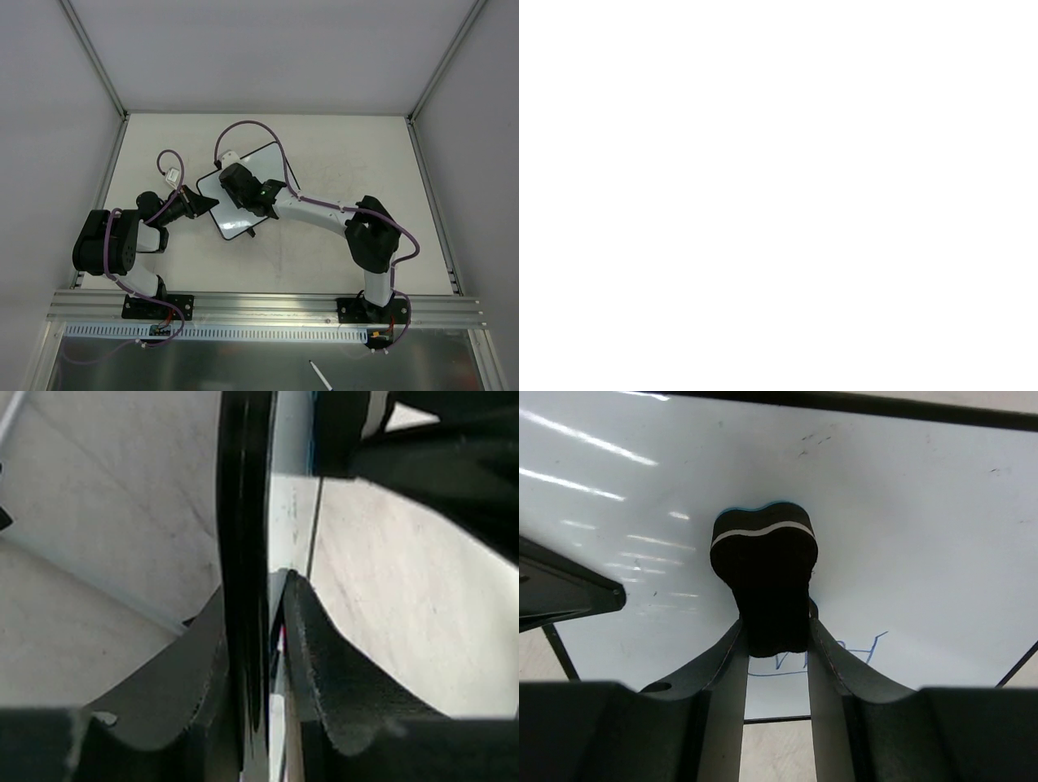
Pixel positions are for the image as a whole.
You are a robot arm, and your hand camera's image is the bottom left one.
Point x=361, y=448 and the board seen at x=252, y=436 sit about 10.8 cm from each other.
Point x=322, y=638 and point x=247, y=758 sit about 2.4 cm from each other.
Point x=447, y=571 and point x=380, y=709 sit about 44.6 cm from each other.
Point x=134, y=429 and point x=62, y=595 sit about 8.2 cm from each other.
